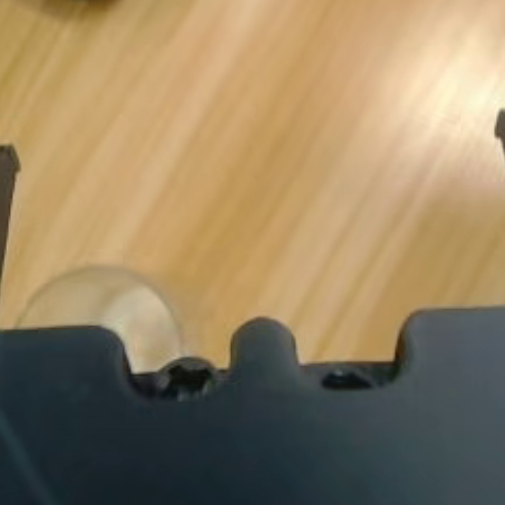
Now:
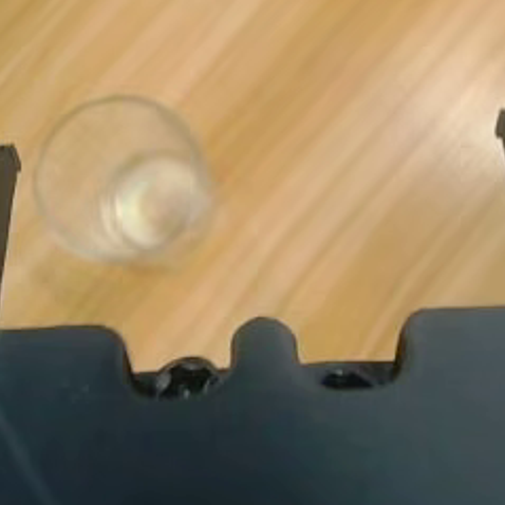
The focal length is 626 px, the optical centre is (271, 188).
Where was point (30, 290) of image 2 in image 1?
hidden
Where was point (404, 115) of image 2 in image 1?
[377, 197]
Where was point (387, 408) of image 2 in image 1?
on the gripper
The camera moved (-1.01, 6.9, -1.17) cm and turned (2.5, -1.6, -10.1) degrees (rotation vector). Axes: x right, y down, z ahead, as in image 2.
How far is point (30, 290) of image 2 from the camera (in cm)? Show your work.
Same point in image 1: hidden, so can't triangulate
Estimated depth ≈ 33.7 cm
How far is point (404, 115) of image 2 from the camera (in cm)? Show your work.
Same point in image 1: (377, 197)
Lens distortion: small
Without the rotation = (377, 197) rotated by (-2.5, 1.6, 10.1) degrees = (390, 244)
Parallax in y = 244 - 115 = 129 px
Pixels from centre = 244 - 188 = 56 px
Depth = (focal length · move down - pixels from centre · move ahead) / parallax = (626 · 6.9 - 56 · (-1.17)) / 129 = (4319.4 - (-65.52)) / 129 = 4384.92 / 129 = 34.0 cm
